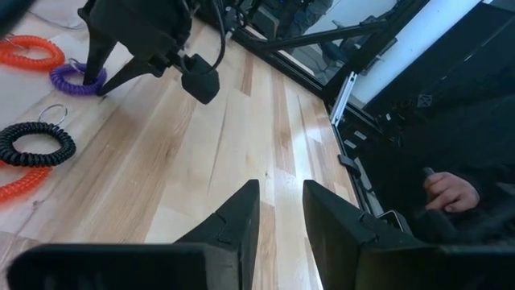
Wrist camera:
Query: Imagine wiping the image blank with a sideways stroke beginning at the left border. Does the black coil vanish ahead of the centre point?
Result: Yes.
Query: After the wrist spins the camera 360 degrees about its viewing axis, where does the purple keychain at (76, 68) appear, left or right?
Result: Left.
Query: To move the purple keychain at (76, 68) to the centre of the picture, should it be slid left or right?
Result: Right.
